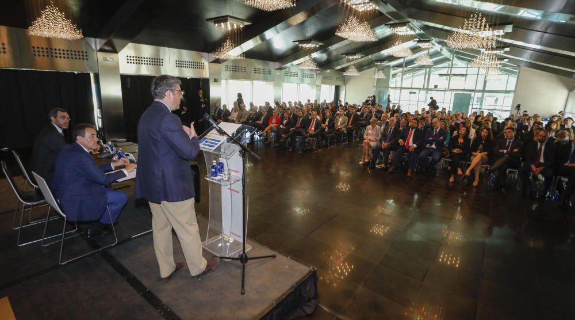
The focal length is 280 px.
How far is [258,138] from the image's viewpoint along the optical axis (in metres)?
10.1

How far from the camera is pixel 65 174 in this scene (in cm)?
275

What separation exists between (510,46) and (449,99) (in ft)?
21.4

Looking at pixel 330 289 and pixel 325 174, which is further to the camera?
pixel 325 174

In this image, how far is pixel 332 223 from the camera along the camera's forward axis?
155 inches

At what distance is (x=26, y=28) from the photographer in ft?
22.7

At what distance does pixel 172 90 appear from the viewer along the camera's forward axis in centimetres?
213

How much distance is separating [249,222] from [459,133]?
505 centimetres

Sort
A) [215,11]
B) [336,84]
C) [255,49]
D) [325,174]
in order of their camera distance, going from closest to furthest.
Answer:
[325,174]
[215,11]
[255,49]
[336,84]

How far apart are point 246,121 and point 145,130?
8.11 meters

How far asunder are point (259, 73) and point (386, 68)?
986 cm

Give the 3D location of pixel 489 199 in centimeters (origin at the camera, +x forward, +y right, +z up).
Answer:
(509, 362, -71)

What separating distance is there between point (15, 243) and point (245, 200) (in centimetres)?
271

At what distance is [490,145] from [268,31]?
6.78 meters

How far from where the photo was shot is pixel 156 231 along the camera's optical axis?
7.57 ft

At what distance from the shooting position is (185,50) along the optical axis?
10359 mm

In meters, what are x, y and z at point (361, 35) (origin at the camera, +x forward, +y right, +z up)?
(7.18, 1.87, 3.14)

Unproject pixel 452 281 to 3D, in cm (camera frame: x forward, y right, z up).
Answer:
(279, 163, -119)

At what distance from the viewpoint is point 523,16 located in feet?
22.3

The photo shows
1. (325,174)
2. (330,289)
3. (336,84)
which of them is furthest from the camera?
(336,84)

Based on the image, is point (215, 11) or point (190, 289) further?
point (215, 11)

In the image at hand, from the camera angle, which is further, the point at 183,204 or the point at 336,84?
the point at 336,84

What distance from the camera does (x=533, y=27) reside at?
7.42 m
